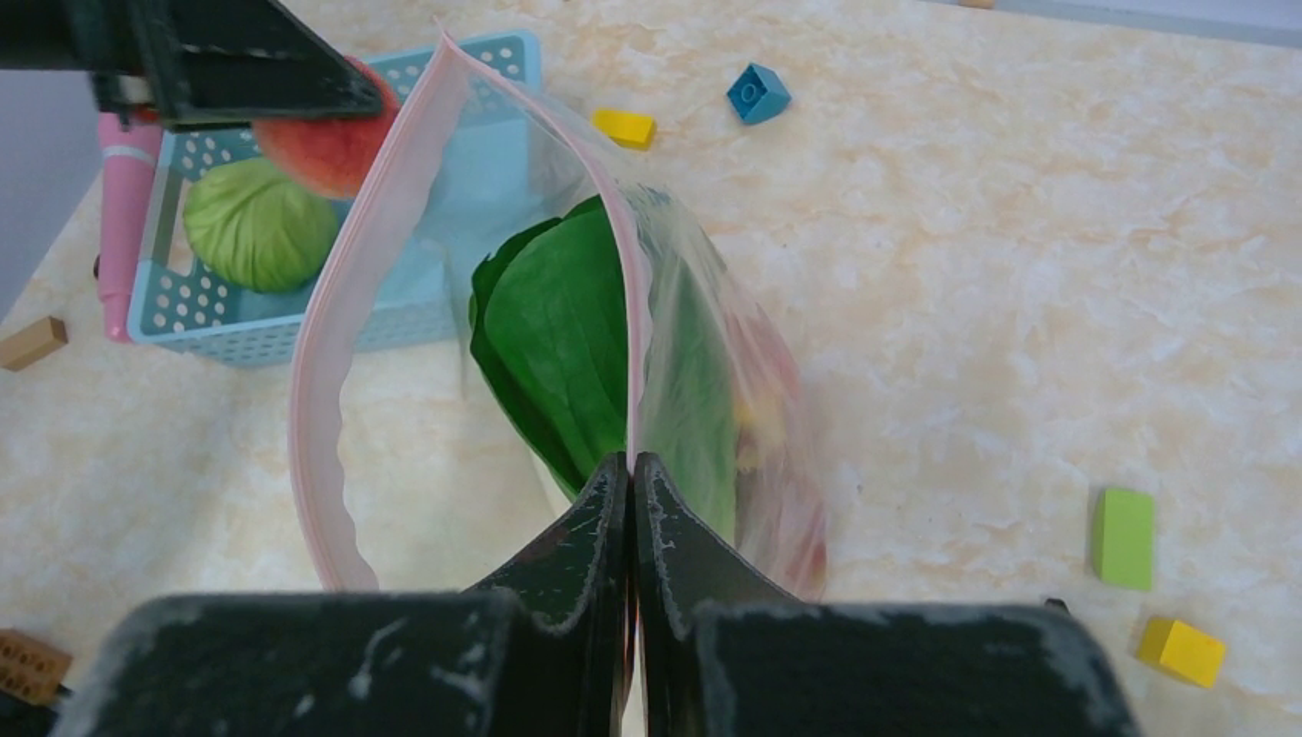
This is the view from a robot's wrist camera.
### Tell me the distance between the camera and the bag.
~45.5 centimetres.

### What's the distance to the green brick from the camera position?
~38.0 centimetres.

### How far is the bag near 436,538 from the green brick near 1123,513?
~42.8 centimetres.

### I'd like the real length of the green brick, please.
~5.5 centimetres.

